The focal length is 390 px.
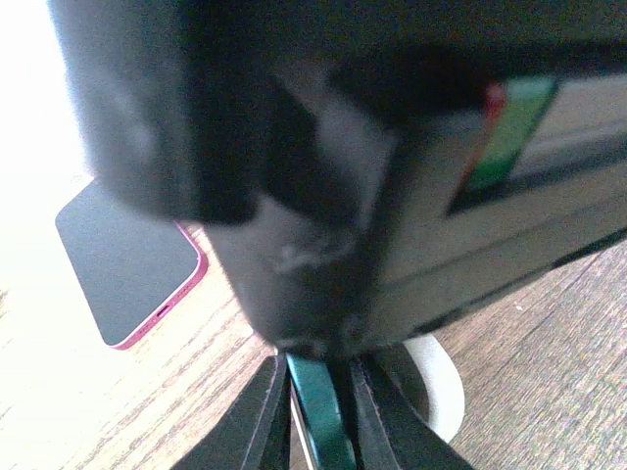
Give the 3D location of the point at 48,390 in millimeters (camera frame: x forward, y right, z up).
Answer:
(213, -151, -85)

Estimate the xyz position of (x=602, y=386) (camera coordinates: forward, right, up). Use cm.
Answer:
(12.4, 9.3, -4.9)

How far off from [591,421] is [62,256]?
12.42 inches

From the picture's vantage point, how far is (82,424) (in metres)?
0.193

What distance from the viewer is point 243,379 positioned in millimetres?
173

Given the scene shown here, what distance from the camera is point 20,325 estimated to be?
0.826 feet

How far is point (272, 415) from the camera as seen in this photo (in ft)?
0.232

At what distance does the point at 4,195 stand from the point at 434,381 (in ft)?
1.428

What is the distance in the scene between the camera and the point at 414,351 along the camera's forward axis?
79 mm

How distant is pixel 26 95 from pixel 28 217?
0.229 m

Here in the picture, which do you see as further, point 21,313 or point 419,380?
point 21,313

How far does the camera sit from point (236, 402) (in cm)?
7.0

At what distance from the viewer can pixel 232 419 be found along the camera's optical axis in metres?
0.064

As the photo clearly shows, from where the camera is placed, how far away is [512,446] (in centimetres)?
12.5

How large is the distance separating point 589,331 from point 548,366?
0.063 feet

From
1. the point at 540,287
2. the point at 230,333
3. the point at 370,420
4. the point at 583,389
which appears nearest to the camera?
the point at 370,420

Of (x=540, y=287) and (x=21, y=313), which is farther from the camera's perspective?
(x=21, y=313)
